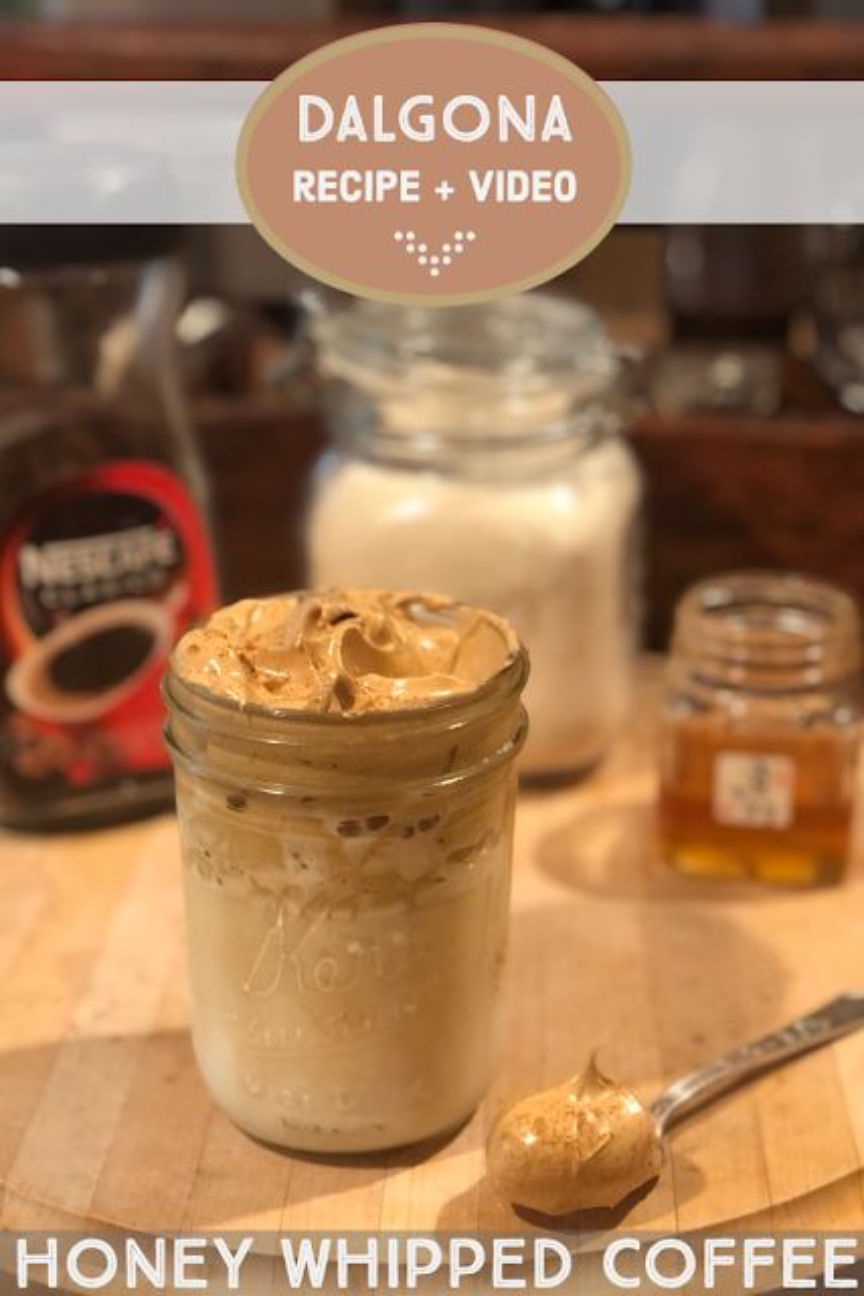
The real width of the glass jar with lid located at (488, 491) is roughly 4.5 inches.
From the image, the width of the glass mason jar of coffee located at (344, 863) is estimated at 3.2 inches.
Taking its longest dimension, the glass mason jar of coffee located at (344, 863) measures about 5.5 inches.
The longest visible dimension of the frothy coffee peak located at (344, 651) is 3.4 inches.
